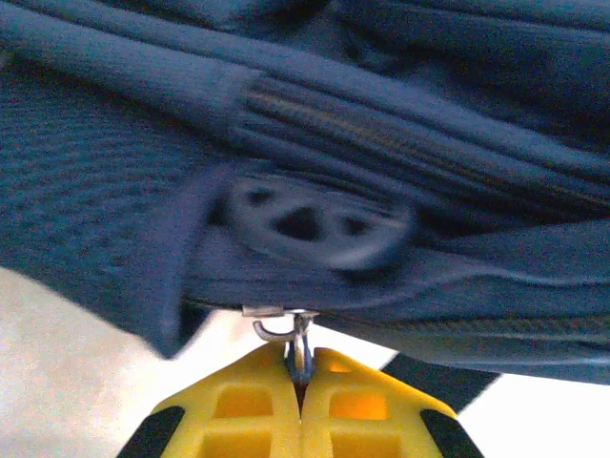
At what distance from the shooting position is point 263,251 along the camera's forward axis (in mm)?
64

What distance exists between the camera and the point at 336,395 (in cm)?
7.1

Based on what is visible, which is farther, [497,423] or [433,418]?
[497,423]

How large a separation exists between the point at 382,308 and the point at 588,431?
0.884 feet

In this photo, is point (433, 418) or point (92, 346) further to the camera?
point (92, 346)

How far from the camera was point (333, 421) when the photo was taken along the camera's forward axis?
0.060m

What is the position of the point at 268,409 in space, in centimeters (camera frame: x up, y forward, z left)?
(-3.4, 7.1, 0.6)

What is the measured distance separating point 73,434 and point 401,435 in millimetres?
114

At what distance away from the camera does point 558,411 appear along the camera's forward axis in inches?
9.16

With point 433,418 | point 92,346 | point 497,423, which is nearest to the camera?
point 433,418

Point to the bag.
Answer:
(401, 114)

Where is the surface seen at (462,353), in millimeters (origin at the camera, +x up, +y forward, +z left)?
(-22, 67, -30)

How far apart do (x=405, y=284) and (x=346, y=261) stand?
0.011 metres

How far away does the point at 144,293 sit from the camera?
0.206 feet

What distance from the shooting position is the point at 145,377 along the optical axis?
0.447 ft

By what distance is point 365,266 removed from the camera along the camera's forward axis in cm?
6.2

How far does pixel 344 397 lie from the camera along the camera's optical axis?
0.234 ft

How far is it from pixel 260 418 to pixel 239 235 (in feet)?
0.100
